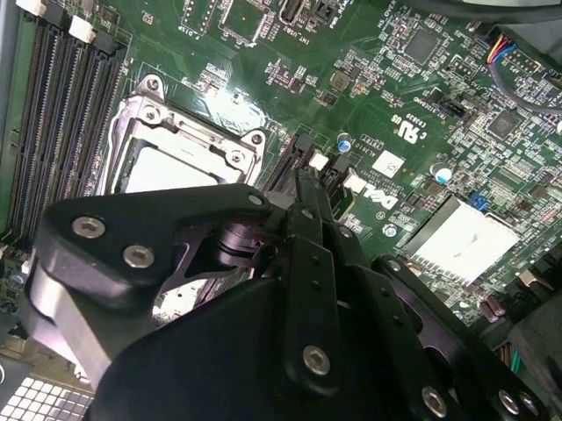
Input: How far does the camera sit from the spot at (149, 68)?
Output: It's roughly 16 cm from the lens.
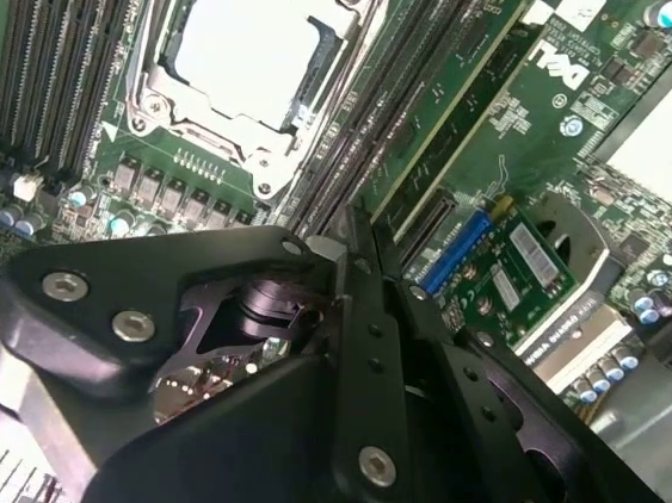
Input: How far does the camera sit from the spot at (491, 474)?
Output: It's roughly 7 cm from the lens.
